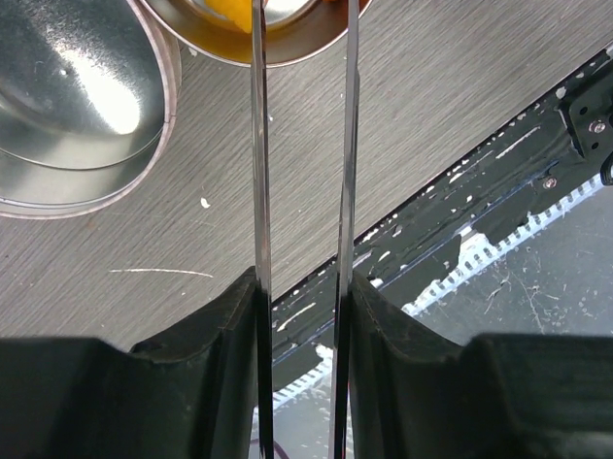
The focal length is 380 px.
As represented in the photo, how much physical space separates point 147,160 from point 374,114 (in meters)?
0.154

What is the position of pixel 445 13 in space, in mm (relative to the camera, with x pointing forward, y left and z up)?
(238, -87, 136)

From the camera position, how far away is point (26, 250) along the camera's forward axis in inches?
10.85

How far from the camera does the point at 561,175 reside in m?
0.332

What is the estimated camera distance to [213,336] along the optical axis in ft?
0.264

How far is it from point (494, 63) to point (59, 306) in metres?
0.381

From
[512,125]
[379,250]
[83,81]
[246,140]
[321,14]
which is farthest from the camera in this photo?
[379,250]

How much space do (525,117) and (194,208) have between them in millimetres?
262

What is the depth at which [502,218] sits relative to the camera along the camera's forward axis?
34.8 cm

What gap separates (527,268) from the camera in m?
0.395

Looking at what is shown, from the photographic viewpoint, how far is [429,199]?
0.321 meters

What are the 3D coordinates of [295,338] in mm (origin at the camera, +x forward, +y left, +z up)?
(389, 11, -111)

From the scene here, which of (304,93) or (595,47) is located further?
(595,47)

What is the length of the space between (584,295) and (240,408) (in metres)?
0.491

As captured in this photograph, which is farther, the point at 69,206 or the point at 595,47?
the point at 595,47

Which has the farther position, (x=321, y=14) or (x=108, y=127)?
(x=108, y=127)

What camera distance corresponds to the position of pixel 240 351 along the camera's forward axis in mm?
99

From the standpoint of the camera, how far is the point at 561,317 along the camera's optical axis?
0.464 metres

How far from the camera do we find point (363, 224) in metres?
0.323

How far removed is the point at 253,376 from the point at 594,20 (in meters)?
0.319

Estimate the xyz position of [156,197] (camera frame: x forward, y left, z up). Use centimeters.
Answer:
(27.2, 10.7, 2.3)

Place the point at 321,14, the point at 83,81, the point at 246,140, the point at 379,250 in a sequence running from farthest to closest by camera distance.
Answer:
the point at 379,250
the point at 246,140
the point at 83,81
the point at 321,14

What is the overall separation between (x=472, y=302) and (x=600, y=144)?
0.190 meters
